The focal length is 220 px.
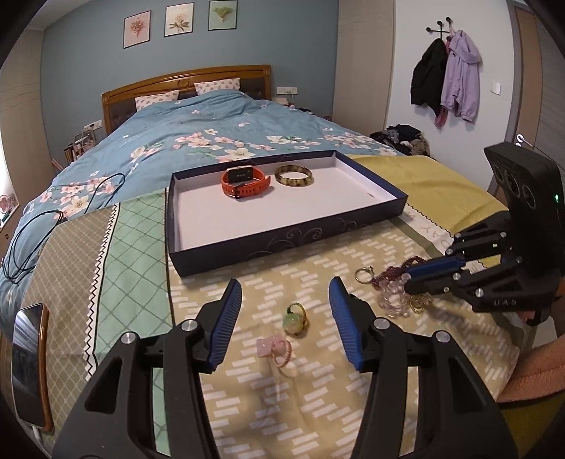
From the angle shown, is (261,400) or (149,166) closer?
(261,400)

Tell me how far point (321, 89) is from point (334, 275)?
2.764 meters

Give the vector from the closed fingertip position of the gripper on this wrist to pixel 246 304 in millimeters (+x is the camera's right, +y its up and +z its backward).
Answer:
(-32, -29, -40)

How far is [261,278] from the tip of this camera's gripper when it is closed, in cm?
6.8

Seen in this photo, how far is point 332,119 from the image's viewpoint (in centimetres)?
257.9

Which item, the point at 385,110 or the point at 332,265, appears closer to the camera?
the point at 332,265

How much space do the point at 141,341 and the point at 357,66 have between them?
2687 millimetres

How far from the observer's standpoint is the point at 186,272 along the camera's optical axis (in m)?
0.186

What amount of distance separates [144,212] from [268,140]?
0.716 m

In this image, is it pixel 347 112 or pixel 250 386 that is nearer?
pixel 250 386

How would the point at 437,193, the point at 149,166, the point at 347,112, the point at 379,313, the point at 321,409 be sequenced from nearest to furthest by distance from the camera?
the point at 321,409
the point at 379,313
the point at 437,193
the point at 149,166
the point at 347,112

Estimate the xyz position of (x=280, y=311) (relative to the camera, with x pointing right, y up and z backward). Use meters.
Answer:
(-0.003, -0.068, -0.167)

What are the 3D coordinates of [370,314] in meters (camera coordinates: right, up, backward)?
(0.037, -0.037, -0.084)

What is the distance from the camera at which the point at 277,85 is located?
2.078 metres

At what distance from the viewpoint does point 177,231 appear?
234 millimetres

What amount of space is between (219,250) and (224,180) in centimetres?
15.8

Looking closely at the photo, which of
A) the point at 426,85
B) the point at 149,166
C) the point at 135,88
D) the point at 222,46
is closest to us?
the point at 149,166

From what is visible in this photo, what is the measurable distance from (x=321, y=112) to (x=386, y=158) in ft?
8.010

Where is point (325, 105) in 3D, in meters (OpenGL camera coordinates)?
(0.513, 1.572, -2.449)

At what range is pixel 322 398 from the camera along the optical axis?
0.110 metres

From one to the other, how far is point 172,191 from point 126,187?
30.9cm

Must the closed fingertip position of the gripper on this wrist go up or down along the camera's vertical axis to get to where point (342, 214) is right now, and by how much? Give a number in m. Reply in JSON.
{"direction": "up", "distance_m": 0.049}

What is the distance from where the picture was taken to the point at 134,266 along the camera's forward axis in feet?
0.621

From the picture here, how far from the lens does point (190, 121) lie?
1.079m

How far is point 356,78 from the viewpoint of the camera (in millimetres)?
1931

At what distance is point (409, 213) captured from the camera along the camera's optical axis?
0.291 metres

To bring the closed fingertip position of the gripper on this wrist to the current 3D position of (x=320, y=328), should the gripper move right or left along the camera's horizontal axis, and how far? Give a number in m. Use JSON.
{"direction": "right", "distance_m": 0.028}
